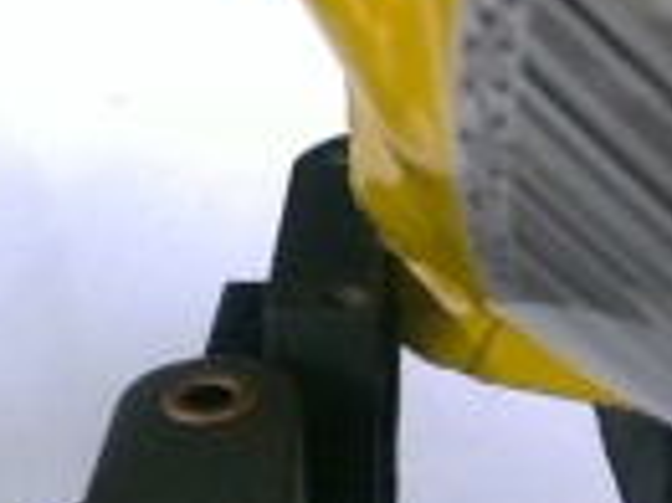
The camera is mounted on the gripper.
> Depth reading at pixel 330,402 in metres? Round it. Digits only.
0.09
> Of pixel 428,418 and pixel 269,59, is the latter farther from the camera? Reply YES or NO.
YES
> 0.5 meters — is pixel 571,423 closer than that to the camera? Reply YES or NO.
YES
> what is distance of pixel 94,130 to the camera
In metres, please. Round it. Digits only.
0.31
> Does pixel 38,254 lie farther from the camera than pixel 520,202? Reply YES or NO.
YES
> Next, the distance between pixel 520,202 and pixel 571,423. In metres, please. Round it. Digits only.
0.17
